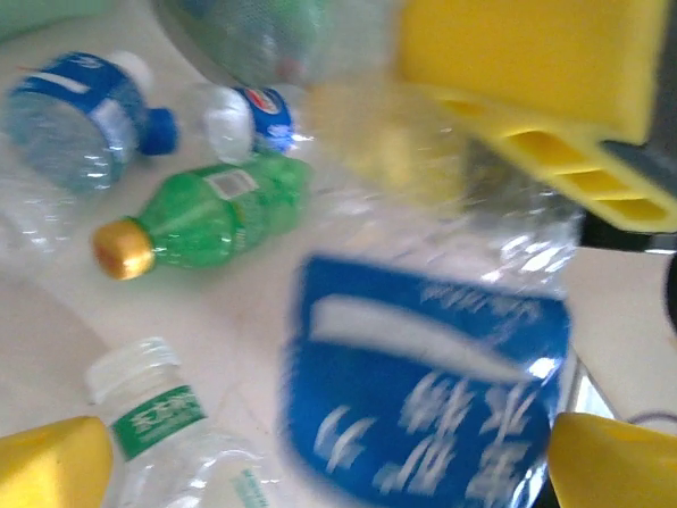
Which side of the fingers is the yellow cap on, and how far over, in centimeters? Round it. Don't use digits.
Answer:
Left by ten centimetres
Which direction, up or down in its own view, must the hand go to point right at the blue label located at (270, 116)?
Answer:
Up
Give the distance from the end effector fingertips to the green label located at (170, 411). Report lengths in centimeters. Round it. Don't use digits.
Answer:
Thirteen centimetres
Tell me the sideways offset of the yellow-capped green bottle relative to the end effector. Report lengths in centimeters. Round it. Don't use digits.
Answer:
Left by six centimetres
